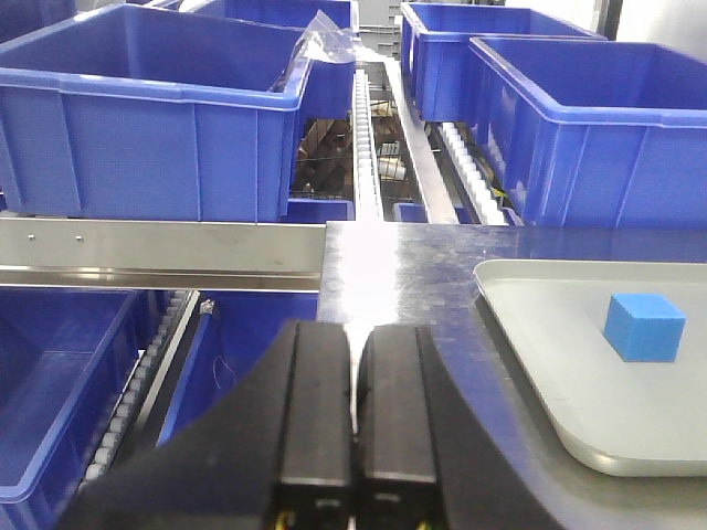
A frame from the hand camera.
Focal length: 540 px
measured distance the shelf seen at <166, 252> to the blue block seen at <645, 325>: 50 centimeters
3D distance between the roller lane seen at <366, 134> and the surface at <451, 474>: 96 centimeters
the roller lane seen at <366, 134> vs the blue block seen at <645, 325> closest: the blue block
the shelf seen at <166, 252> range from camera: 65 centimeters
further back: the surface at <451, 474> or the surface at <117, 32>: the surface at <117, 32>
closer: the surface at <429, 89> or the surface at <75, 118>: the surface at <75, 118>
